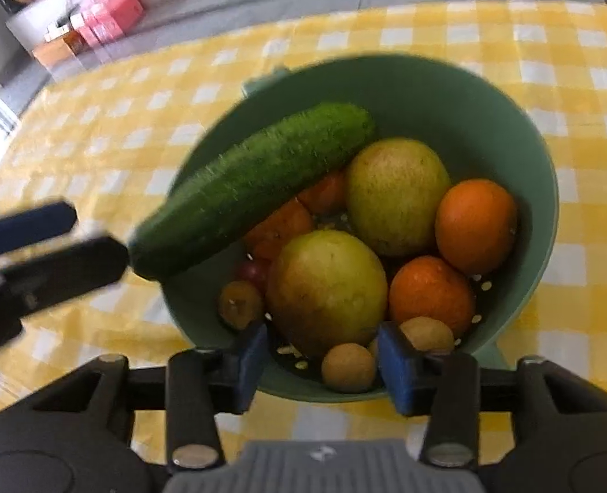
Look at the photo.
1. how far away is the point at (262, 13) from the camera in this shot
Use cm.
I'd estimate 129.6 centimetres.
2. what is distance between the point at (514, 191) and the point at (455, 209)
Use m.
About 0.037 metres apart.
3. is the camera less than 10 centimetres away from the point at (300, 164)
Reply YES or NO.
NO
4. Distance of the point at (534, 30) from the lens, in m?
Close to 0.316 metres.
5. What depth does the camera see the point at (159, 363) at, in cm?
Maybe 27.6 centimetres.
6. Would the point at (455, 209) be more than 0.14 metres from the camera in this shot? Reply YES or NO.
YES
